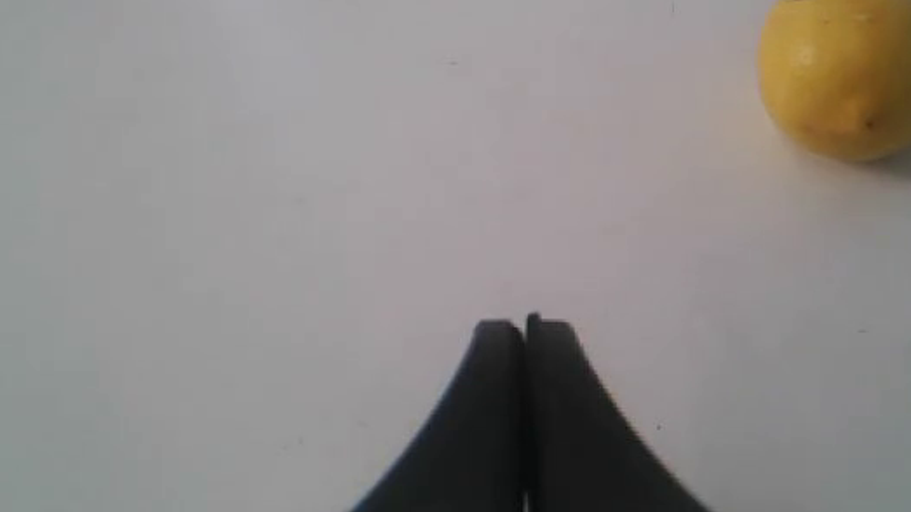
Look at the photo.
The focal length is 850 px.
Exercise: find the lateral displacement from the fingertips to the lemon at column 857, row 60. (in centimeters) Right by 9.3 centimeters.
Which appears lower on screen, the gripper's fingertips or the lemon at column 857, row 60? The gripper's fingertips.
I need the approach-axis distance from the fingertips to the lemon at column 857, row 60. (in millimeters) Around 128 millimeters.
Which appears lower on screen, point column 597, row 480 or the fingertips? Point column 597, row 480.
